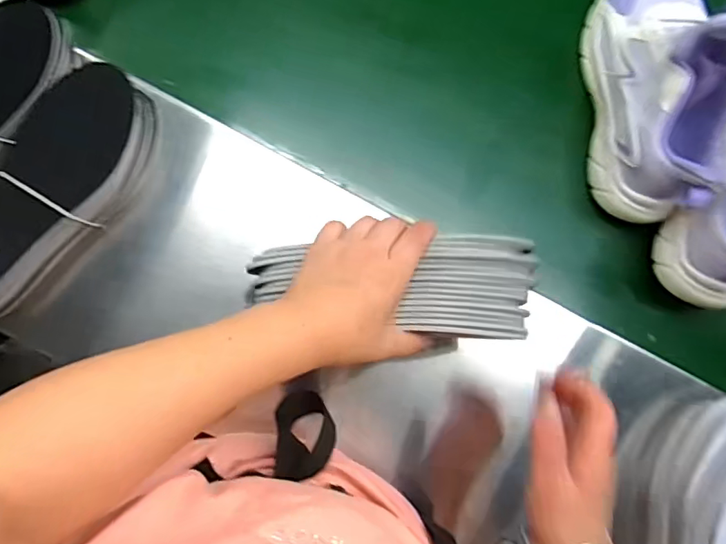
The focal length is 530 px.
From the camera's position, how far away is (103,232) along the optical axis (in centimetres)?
44.9

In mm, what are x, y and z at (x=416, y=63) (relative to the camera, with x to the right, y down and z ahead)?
(54, -211, 531)

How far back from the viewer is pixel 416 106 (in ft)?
1.767

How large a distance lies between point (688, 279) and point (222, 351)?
42.5cm

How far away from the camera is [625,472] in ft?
1.729

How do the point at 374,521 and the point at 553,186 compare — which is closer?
the point at 374,521

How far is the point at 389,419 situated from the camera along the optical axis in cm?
57.9

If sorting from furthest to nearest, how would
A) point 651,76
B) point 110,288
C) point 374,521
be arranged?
1. point 110,288
2. point 651,76
3. point 374,521

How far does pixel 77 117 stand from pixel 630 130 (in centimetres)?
46.2

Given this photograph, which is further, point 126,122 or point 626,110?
point 626,110

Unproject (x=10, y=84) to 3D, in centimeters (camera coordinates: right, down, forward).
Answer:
(-26.7, -14.2, 39.0)

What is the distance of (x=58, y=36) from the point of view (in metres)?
0.395

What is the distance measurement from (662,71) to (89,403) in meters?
0.496

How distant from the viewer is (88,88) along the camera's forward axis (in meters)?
0.391

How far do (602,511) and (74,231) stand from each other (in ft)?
1.406

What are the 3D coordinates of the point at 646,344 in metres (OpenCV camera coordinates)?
(0.280, 0.071, 0.529)

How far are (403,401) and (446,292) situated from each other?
0.248 metres

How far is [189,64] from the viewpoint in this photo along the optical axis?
1.710ft

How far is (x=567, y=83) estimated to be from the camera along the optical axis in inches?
21.07

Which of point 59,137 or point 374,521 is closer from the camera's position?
point 374,521

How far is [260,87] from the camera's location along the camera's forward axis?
0.544 metres

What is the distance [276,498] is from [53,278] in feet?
0.922

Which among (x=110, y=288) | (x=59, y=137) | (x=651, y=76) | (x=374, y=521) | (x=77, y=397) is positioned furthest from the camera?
(x=110, y=288)
